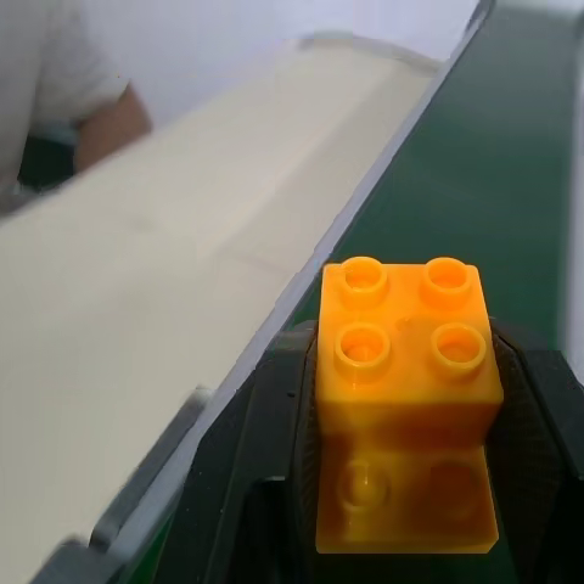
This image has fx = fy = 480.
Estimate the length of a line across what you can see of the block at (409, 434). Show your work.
True size ~ 5.3 cm
Edges: (409, 264), (409, 552)
Apparent size = 552 - 264 = 288 px
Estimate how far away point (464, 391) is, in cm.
7.7
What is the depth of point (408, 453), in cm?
8.3
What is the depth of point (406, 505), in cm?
8.1
